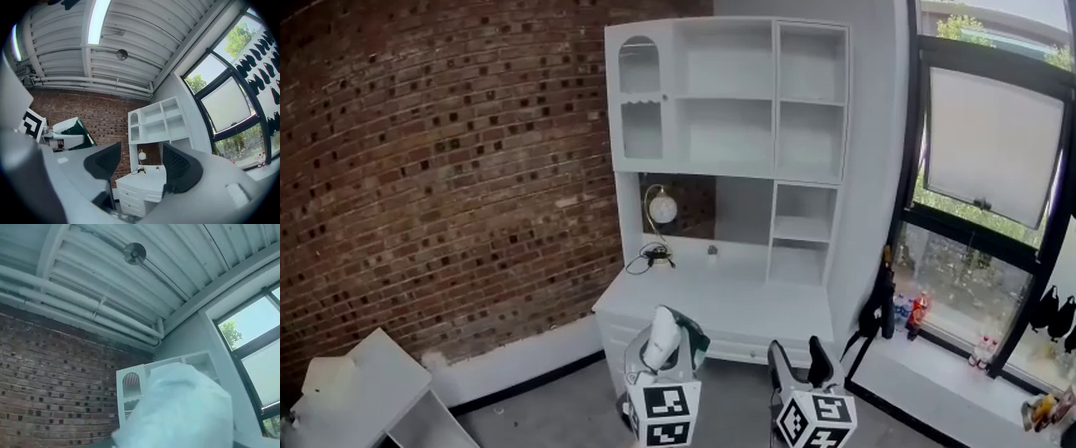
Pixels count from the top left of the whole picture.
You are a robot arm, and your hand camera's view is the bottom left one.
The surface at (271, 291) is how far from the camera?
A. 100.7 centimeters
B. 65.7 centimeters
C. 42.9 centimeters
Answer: A
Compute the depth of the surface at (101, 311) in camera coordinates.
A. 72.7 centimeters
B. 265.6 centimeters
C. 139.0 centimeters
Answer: C
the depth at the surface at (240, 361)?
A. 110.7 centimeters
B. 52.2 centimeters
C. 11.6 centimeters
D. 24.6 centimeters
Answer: A
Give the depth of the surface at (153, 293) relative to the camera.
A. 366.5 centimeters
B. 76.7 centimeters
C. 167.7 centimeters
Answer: C
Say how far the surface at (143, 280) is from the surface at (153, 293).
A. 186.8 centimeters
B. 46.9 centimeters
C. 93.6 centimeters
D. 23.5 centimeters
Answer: D
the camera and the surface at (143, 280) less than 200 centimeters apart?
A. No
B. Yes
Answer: B
